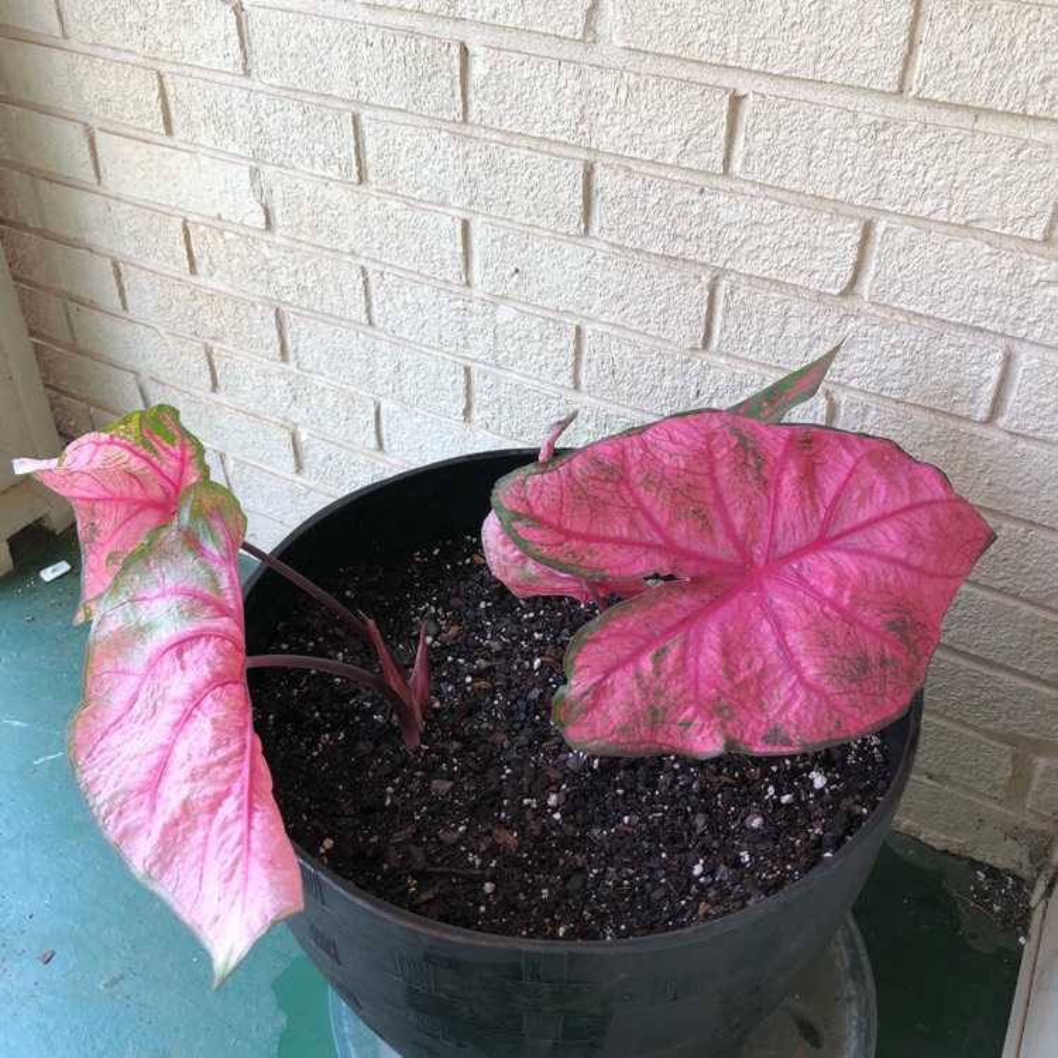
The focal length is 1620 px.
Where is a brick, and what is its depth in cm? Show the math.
Position in the image: (862, 351)
Edge pixels: (721, 315), (998, 385)
Size in pixels = √((998 - 721)² + (385 - 315)²) = 286 px
Physical size ≈ 18.2 cm
Depth = focal length · physical size / size in pixels = 1620 · 18.2 / 286 = 103.1 cm
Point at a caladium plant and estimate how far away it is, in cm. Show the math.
Position in the image: (622, 519)
Edge pixels: (86, 696), (989, 533)
Size in pixels = √((989 - 86)² + (696 - 533)²) = 918 px
Physical size ≈ 45.5 cm
Depth = focal length · physical size / size in pixels = 1620 · 45.5 / 918 = 80.3 cm
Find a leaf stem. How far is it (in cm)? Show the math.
Position in the image: (330, 669)
Edge pixels: (248, 656), (405, 703)
Size in pixels = √((405 - 248)² + (703 - 656)²) = 164 px
Physical size ≈ 9.4 cm
Depth = focal length · physical size / size in pixels = 1620 · 9.4 / 164 = 92.9 cm
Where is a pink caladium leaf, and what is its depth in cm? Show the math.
Position in the image: (184, 732)
Edge pixels: (188, 487), (217, 982)
Size in pixels = √((217 - 188)² + (982 - 487)²) = 496 px
Physical size ≈ 24.1 cm
Depth = focal length · physical size / size in pixels = 1620 · 24.1 / 496 = 78.7 cm
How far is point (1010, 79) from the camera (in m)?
0.900
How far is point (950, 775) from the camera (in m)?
1.199
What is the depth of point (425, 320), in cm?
120.9
